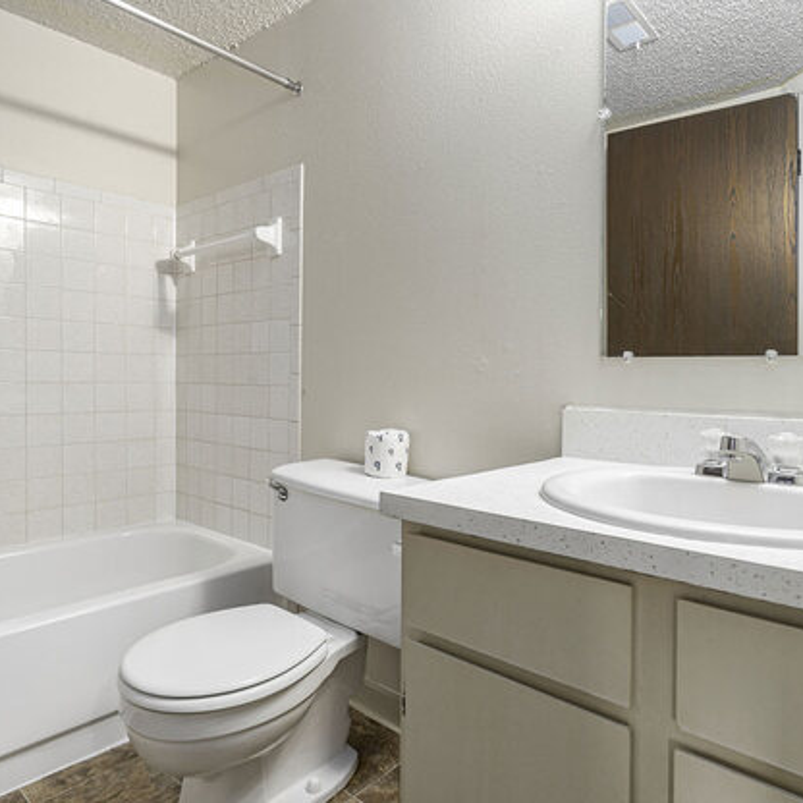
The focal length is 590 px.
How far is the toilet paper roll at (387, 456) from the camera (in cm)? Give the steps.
Opposite edges: (387, 428), (387, 478)
Actual size ≈ 13.4 cm
Apparent size = 478 − 428 = 50 px
Distance from the camera = focal length × actual size ÷ apparent size = 590 × 13.4 ÷ 50 = 158.1 cm
